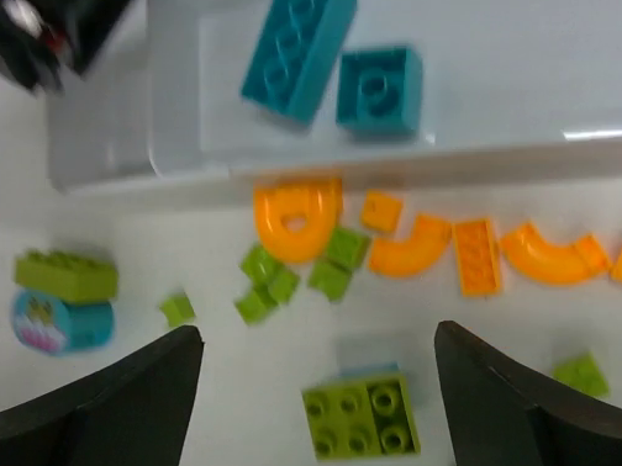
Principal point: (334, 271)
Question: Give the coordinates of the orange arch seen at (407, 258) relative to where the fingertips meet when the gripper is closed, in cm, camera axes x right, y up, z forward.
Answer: (3.8, 2.5, 7.0)

